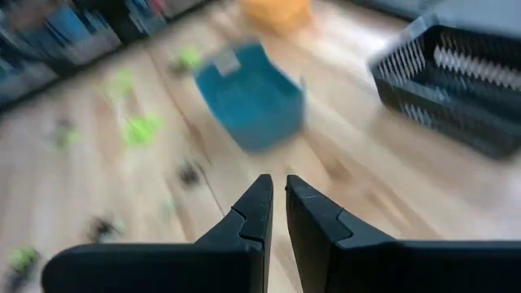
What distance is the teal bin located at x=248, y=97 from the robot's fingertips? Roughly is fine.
Approx. 26cm.

